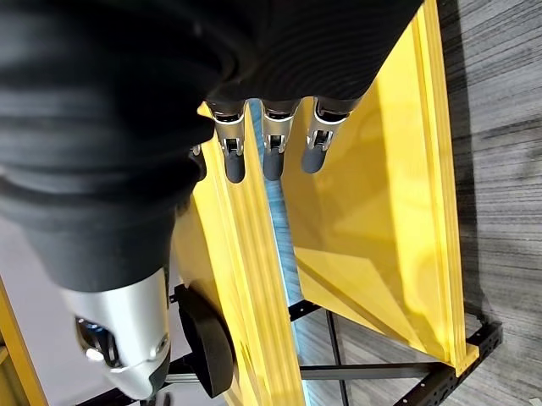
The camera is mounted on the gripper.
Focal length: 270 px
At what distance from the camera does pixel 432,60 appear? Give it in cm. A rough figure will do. 34 centimetres
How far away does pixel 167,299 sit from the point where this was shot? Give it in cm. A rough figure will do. 8 centimetres
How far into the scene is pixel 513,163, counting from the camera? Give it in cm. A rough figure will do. 42 centimetres
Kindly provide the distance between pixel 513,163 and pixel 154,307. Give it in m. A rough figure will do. 0.57 metres
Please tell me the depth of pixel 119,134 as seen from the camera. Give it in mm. 45 millimetres
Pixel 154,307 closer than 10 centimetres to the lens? yes
